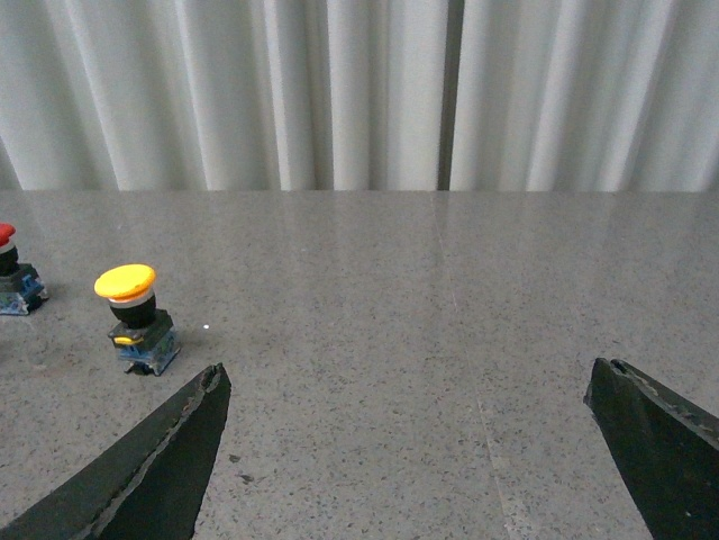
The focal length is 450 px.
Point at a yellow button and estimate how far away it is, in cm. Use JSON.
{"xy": [128, 281], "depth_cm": 30.2}
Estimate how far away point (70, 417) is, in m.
0.30
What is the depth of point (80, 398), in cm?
31.5
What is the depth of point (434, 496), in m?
0.25
